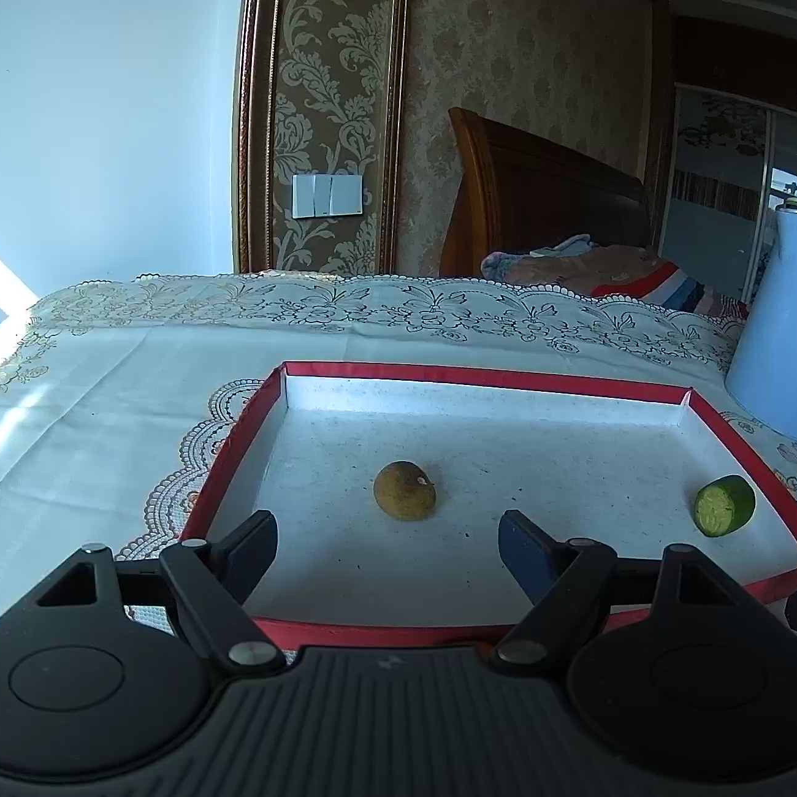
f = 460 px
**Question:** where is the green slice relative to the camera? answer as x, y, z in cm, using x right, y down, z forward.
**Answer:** (18.5, 5.4, 20.0)

